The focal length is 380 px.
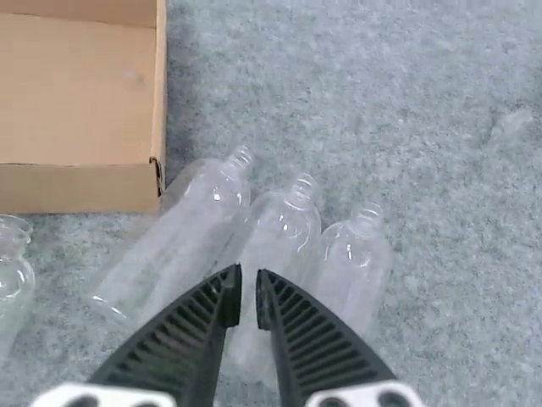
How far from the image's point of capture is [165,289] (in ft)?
0.651

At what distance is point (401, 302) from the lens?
22.5cm

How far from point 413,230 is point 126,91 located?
0.214 m

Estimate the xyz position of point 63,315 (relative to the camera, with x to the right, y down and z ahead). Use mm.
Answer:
(-105, 54, 187)

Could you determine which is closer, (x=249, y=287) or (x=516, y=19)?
(x=249, y=287)

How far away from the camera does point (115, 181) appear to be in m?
0.184

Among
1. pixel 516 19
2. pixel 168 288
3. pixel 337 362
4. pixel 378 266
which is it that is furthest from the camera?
pixel 516 19

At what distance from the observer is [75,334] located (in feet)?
0.604

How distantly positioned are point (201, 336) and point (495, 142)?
12.28 inches

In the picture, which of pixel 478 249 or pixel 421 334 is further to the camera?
pixel 478 249

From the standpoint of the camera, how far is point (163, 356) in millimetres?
86

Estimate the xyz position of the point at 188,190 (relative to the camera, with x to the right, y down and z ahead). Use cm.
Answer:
(-5.4, -0.8, 22.6)

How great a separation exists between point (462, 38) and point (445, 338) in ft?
1.036

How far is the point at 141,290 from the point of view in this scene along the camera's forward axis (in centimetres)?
19.8

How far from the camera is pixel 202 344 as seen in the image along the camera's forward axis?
0.297ft

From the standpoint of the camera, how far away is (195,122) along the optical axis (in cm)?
26.4

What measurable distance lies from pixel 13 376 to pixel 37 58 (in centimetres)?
20.3

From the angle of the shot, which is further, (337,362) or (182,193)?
(182,193)

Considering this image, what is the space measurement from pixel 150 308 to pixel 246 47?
22.2 cm

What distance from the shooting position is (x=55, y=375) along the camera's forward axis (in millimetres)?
174

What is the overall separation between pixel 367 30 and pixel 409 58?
0.049 meters

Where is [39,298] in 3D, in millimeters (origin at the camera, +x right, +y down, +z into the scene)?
(-118, 46, 188)

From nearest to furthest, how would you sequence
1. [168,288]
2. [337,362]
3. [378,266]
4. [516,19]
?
[337,362], [168,288], [378,266], [516,19]
